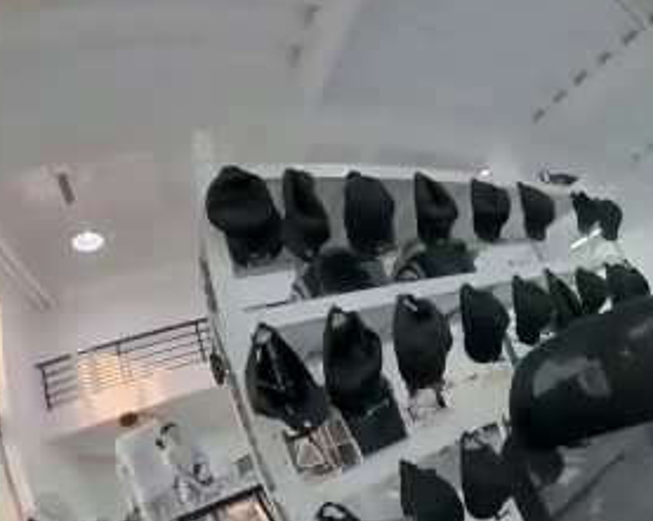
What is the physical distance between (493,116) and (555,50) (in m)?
0.717

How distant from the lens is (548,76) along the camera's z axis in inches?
91.04

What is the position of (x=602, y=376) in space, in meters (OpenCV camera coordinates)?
(0.372, 0.151, 0.373)

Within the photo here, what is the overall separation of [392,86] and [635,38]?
181.3 centimetres

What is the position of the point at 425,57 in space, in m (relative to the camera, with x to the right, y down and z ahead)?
(0.498, -1.266, 2.133)

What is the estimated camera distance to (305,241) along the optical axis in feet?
3.280

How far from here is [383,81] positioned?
2.266 m

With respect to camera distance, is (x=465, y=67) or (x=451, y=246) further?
(x=465, y=67)

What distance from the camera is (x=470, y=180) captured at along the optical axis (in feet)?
4.455

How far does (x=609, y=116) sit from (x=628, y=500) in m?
3.712

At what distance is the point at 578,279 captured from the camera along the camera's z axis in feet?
4.207

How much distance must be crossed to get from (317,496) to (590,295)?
1.305m

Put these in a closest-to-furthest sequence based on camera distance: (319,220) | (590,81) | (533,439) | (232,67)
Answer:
1. (533,439)
2. (319,220)
3. (232,67)
4. (590,81)

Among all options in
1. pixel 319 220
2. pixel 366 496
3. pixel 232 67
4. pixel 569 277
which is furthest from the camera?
pixel 232 67

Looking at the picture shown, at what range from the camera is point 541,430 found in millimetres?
432

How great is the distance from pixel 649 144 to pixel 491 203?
3.917m

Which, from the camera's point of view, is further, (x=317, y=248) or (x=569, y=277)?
(x=569, y=277)

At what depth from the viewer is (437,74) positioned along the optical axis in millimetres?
2262

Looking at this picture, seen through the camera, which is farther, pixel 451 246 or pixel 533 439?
pixel 451 246

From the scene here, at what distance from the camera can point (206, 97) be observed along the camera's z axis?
6.655 feet

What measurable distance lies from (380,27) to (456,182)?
1.156 m

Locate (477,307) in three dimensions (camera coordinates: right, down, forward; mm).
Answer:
(437, 131, 1002)

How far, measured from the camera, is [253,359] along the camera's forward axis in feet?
2.698
